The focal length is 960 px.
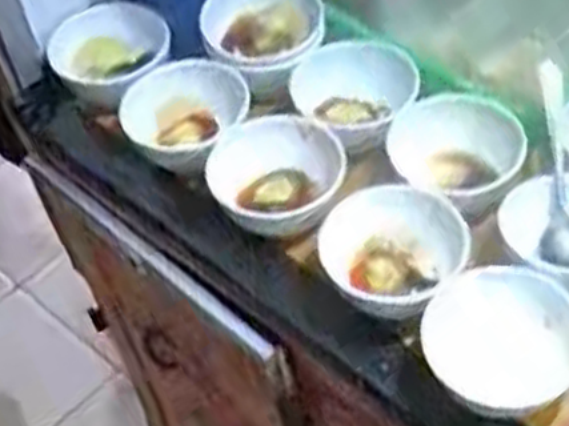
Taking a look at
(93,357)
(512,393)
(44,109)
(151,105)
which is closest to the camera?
(512,393)

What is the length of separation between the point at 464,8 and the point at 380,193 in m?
0.210

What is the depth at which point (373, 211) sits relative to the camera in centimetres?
63.6

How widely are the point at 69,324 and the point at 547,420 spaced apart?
1.192 meters

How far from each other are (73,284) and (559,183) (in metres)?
1.180

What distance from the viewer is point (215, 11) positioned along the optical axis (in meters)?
0.765

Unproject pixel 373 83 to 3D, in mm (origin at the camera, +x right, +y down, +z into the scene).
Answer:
(69, -101, 747)

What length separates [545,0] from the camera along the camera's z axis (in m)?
0.754

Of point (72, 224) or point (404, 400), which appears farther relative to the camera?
point (72, 224)

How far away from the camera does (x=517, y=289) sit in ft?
1.887

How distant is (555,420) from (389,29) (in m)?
0.342

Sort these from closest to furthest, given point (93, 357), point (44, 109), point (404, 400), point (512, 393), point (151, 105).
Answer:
point (512, 393), point (404, 400), point (151, 105), point (44, 109), point (93, 357)

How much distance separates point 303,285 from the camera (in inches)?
26.96

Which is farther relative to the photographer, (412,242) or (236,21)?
(236,21)

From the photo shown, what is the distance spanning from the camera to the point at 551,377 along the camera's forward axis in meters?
0.546

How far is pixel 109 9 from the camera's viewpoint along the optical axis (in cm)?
79.7

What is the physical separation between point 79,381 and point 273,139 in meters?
1.014

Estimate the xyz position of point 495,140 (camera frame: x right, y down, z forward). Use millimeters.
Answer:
(156, -54, 705)

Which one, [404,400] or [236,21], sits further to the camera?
[236,21]

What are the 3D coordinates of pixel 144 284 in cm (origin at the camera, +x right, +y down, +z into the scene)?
(-12.9, 6.6, 90.5)

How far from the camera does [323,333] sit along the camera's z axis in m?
0.687

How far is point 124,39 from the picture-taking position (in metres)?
0.804

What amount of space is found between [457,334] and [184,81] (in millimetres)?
300
